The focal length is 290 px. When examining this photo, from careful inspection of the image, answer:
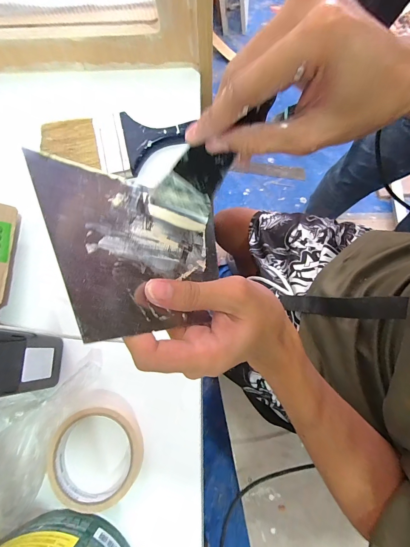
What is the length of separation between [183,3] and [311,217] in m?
0.37

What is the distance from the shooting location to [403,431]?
26.8cm

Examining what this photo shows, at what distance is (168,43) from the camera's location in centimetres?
41.1

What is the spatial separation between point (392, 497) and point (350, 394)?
107mm

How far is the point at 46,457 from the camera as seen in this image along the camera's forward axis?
0.30 m

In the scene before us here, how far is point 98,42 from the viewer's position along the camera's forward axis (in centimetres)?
41.0

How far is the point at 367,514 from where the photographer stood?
259 millimetres

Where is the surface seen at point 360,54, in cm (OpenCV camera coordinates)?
(7.7, -10.8, 14.5)

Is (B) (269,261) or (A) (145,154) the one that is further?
(B) (269,261)

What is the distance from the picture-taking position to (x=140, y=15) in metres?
0.40

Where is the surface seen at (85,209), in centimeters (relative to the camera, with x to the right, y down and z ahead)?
(-6.5, -3.5, 16.0)

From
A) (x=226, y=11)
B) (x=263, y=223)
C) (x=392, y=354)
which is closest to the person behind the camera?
(x=392, y=354)

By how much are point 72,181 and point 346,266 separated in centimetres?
38.5

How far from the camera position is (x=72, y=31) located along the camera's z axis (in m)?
0.41

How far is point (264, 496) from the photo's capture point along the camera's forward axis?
462mm

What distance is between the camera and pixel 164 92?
0.45 meters

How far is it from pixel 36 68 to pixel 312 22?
19.00 inches

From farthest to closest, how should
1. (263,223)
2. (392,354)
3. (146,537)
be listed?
(146,537) > (263,223) > (392,354)

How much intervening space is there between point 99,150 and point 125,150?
1.36 inches

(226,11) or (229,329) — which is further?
(226,11)

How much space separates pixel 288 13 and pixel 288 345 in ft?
0.66

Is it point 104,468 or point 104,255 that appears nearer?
point 104,255

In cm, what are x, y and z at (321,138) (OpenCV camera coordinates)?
(7.0, -8.1, 17.7)
